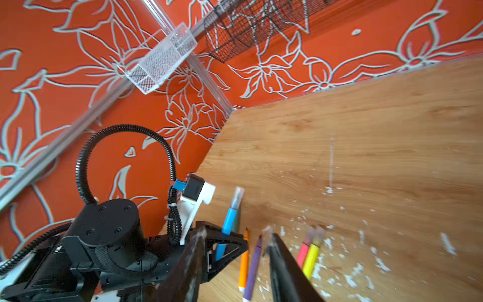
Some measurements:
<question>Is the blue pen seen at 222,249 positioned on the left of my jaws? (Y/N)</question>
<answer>Y</answer>
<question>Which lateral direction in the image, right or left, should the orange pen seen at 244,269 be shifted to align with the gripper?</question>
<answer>left</answer>
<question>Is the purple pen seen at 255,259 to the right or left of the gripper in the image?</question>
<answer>right</answer>
